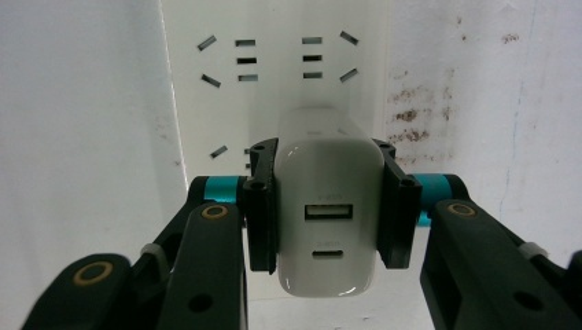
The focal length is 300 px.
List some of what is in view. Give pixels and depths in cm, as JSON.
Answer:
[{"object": "white USB charger", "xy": [330, 227], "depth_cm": 9.0}]

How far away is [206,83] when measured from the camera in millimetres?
115

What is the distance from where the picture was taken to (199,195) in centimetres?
8.7

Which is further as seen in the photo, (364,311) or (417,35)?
(364,311)

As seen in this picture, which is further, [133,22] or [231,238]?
[133,22]

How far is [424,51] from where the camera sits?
142mm

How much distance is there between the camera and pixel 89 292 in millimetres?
52

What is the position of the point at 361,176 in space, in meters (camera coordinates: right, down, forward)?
(0.020, 0.003, 0.085)

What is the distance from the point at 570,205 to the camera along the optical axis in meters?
0.173

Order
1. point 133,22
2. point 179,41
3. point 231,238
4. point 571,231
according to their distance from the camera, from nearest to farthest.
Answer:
1. point 231,238
2. point 179,41
3. point 133,22
4. point 571,231

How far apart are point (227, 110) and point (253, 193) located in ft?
0.164

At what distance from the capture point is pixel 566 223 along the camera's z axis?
176mm

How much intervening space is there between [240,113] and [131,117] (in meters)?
0.063

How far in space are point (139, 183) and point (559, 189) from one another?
0.232 meters

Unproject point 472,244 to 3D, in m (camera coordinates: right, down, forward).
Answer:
(0.038, 0.017, 0.062)

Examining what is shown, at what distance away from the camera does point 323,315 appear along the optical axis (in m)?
0.185

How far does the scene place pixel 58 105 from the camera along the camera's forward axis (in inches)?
5.51

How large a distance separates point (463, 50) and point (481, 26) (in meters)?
0.013
